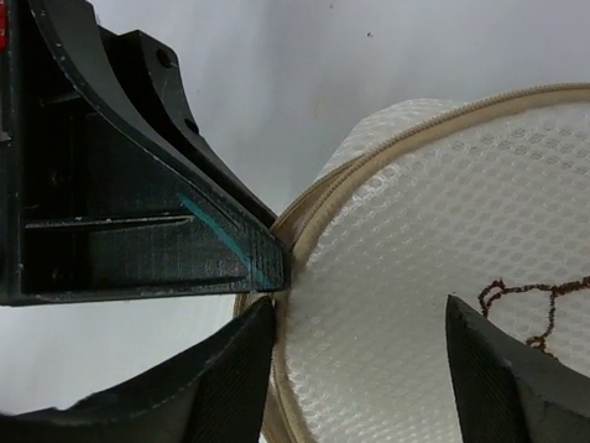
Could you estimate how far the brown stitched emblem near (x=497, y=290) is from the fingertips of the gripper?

About 0.04m from the brown stitched emblem near (x=497, y=290).

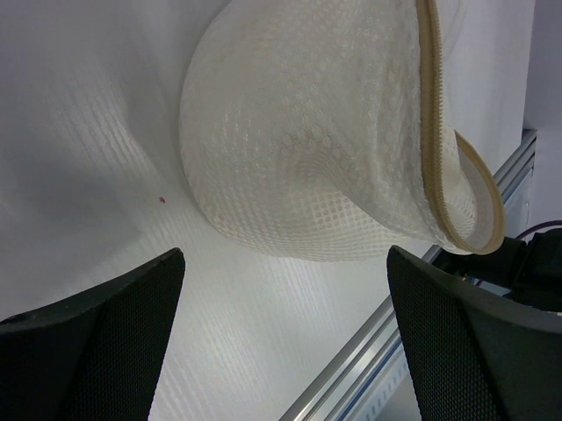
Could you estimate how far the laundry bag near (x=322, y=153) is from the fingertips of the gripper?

About 0.05m from the laundry bag near (x=322, y=153).

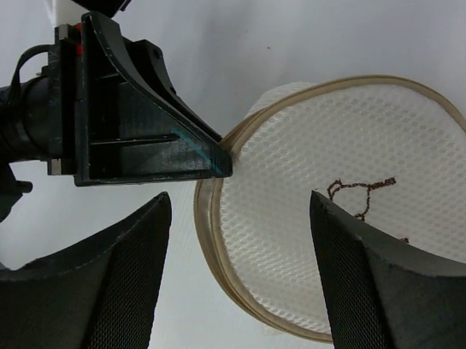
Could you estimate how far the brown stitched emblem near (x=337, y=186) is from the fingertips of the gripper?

About 0.07m from the brown stitched emblem near (x=337, y=186).

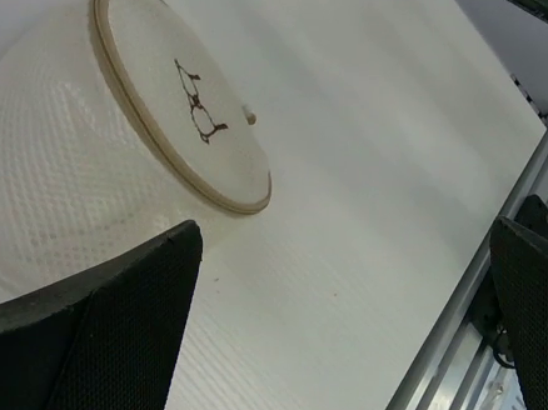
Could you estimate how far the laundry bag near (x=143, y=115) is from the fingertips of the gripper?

About 0.15m from the laundry bag near (x=143, y=115).

